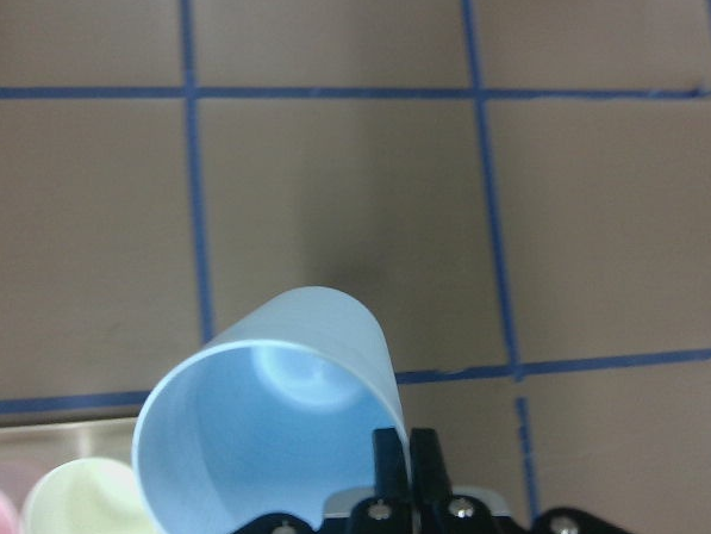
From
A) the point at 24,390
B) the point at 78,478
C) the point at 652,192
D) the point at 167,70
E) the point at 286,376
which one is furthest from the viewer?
the point at 652,192

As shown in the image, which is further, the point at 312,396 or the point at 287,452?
the point at 312,396

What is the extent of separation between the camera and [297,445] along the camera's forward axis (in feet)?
0.728

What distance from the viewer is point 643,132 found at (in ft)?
1.572

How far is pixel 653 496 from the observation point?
44.9cm

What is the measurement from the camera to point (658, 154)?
18.86 inches

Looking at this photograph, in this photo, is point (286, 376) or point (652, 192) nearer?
point (286, 376)

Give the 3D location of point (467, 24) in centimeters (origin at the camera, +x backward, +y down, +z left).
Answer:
(-46.8, -20.8, -9.6)

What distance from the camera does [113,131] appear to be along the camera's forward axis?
1.396 ft

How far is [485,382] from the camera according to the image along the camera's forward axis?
0.442 m

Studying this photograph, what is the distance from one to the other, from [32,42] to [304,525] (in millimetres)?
454

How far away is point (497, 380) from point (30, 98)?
1.391 ft

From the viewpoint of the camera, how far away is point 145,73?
0.432 meters

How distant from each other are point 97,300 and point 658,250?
0.458m

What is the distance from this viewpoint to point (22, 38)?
1.390 feet

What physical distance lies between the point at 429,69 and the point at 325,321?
34.1 cm

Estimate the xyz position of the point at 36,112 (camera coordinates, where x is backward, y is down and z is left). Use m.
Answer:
(-0.420, -0.117, 0.243)

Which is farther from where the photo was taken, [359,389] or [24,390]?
[24,390]

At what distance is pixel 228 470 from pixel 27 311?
0.292m

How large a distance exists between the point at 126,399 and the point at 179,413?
0.263 m

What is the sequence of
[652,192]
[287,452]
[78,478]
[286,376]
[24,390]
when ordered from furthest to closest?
[652,192], [24,390], [78,478], [286,376], [287,452]

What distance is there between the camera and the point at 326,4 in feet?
1.494

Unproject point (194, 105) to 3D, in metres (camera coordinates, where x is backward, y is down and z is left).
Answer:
(-0.435, -0.127, 0.127)
